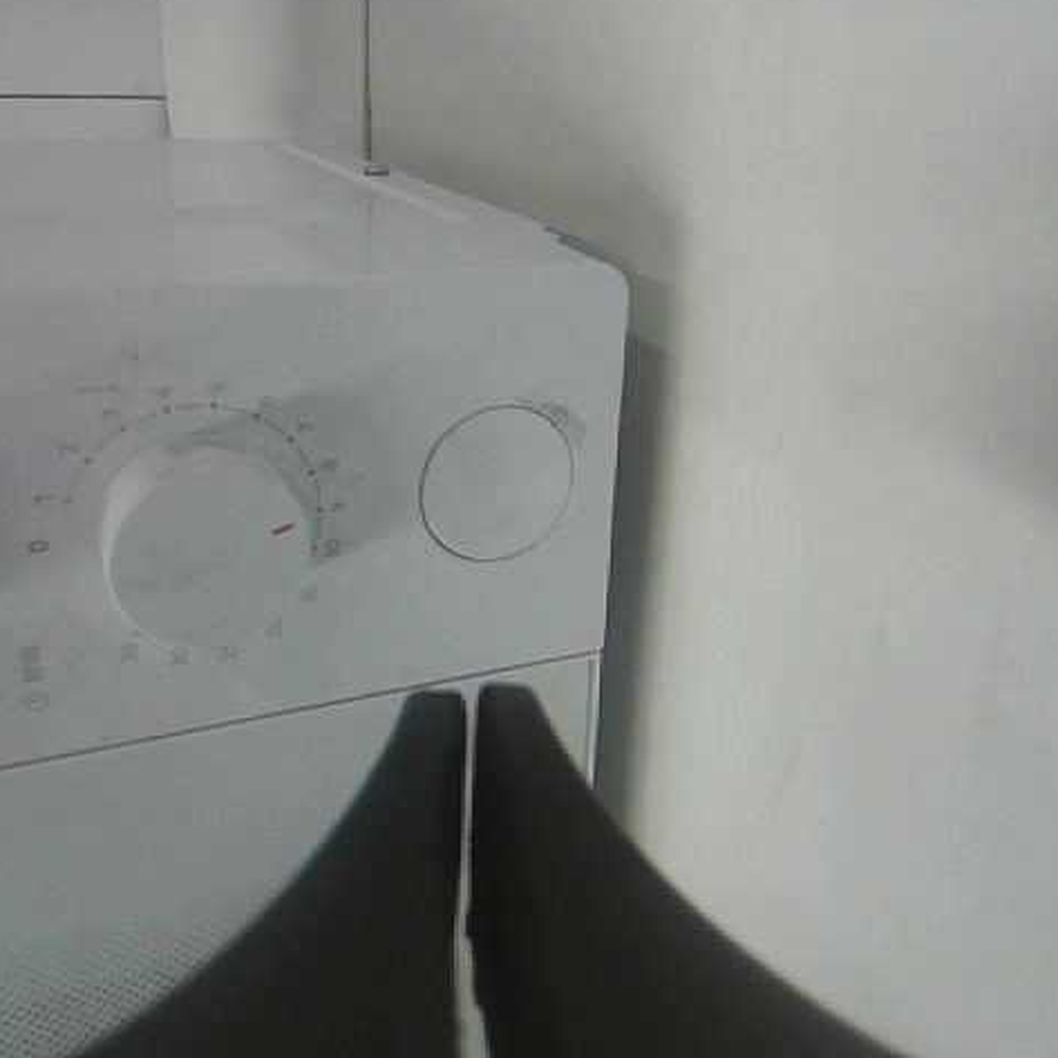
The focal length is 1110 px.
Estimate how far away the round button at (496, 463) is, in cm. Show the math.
Physical size ≈ 3.4 cm
Endpoints: (496, 405), (496, 560)
Size in the image = 560 - 405 = 155 px
Distance = focal length * physical size / size in the image = 1110 * 3.4 / 155 = 24.3 cm
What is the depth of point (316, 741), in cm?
24.1
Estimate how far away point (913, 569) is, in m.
0.18
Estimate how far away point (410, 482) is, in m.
0.23
